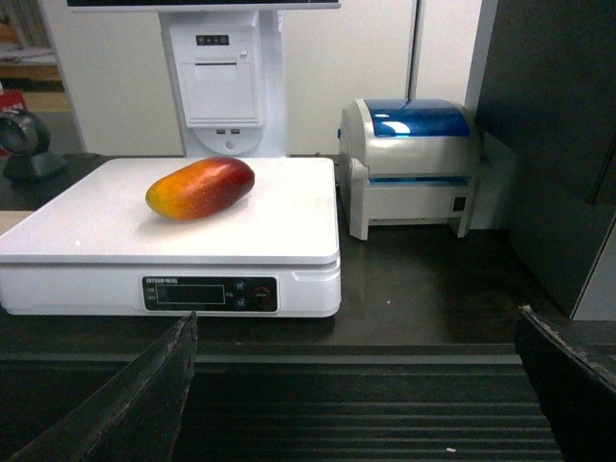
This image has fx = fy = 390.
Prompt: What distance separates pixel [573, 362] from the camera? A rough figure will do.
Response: 79 millimetres.

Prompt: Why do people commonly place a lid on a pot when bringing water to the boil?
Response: A lid traps heat and steam, which helps the water boil sooner.

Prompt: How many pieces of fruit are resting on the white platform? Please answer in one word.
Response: One

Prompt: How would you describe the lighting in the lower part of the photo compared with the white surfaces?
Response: The lower part of the photo is considerably darker than the brightly lit white surfaces.

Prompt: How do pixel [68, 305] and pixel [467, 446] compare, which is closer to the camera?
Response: Pixel [68, 305].

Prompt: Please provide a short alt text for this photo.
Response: Mango on a white digital scale

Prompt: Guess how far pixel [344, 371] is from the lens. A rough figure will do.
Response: 402 millimetres.

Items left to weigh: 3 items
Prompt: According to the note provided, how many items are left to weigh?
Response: There are 3 items left to weigh.

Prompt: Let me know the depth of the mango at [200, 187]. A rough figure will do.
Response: 402 millimetres.

